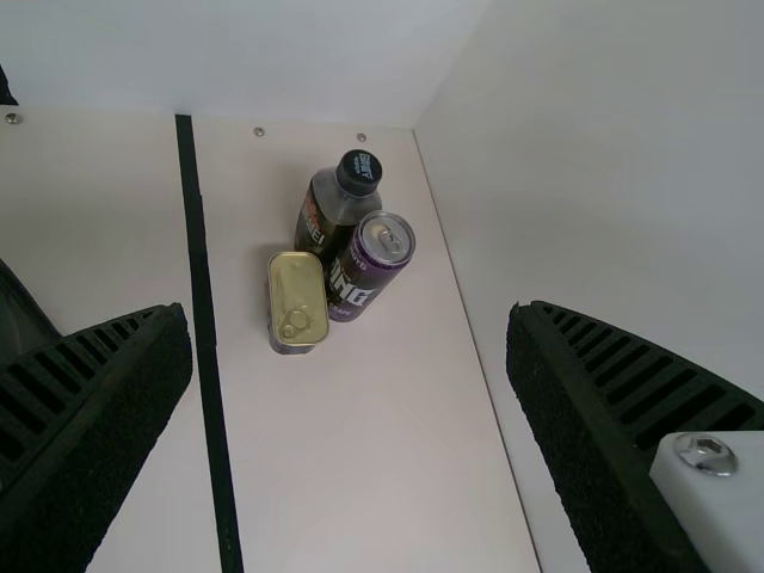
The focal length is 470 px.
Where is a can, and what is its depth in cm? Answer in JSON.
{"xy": [383, 244], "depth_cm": 41.3}
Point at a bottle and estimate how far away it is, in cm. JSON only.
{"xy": [340, 197], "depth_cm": 43.4}
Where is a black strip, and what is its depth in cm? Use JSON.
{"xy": [229, 543], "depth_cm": 41.1}
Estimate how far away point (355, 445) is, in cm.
48.3
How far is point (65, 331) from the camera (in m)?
0.431
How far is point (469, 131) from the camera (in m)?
0.569
